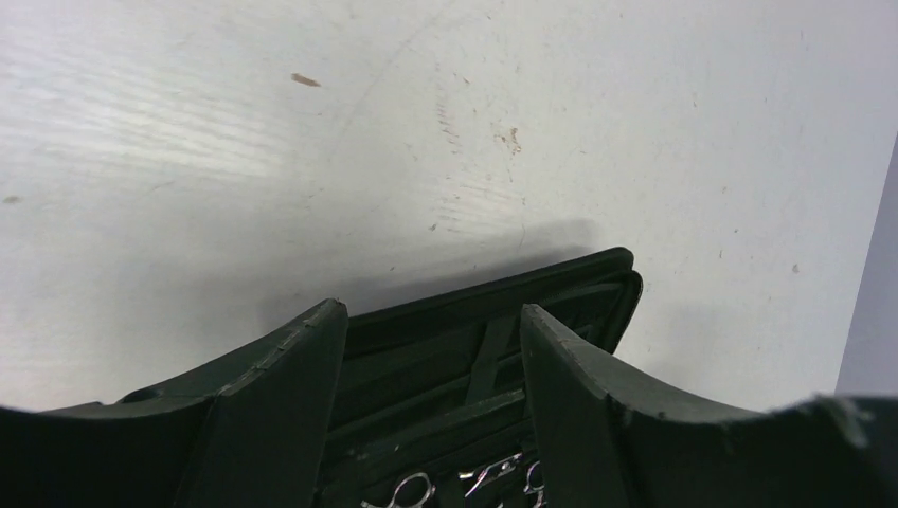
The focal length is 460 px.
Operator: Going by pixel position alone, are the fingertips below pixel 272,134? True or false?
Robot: True.
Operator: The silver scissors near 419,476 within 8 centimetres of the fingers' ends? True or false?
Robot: False.
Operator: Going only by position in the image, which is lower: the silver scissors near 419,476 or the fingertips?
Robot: The silver scissors near 419,476.
